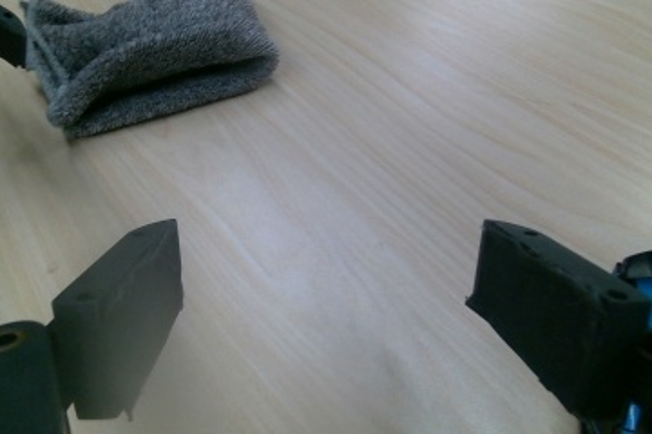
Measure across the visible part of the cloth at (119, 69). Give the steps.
Real span: about 15.2 cm
Endpoints: (29, 69), (272, 69)
Span in the image = 272 - 29 = 243 px
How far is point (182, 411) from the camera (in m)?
0.158
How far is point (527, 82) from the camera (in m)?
0.231
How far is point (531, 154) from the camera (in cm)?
20.5
